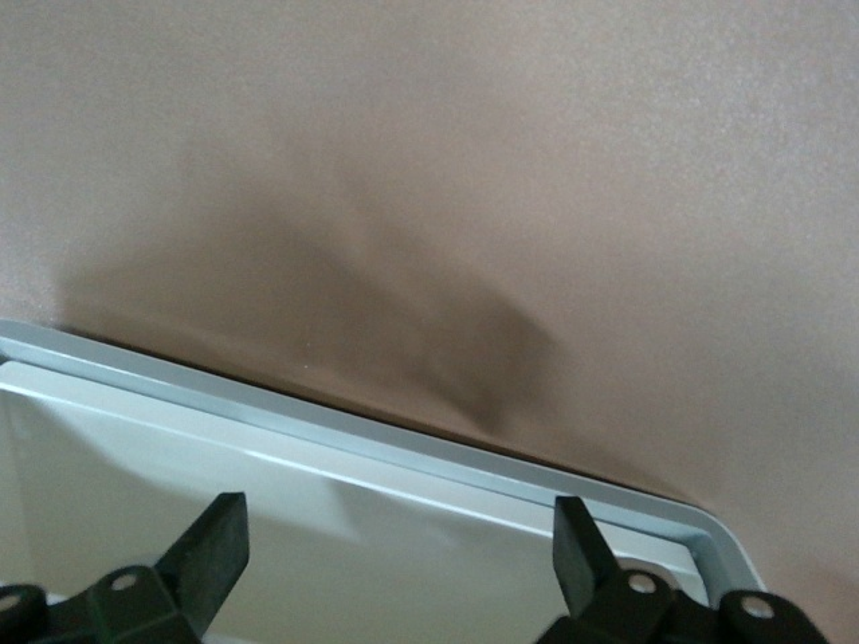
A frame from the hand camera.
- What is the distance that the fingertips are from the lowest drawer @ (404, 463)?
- My estimate: 2.3cm.
